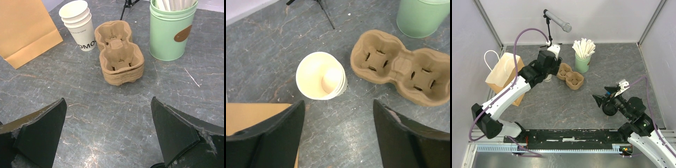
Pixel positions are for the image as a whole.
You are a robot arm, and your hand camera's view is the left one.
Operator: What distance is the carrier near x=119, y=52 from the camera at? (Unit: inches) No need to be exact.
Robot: 16 in
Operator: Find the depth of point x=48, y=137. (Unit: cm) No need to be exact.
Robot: 11 cm
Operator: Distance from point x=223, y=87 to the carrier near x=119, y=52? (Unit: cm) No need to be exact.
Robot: 27 cm
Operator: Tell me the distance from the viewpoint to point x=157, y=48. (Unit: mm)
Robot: 436 mm
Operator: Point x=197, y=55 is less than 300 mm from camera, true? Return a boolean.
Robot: false
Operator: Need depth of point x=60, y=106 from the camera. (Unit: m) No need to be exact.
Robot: 0.13 m
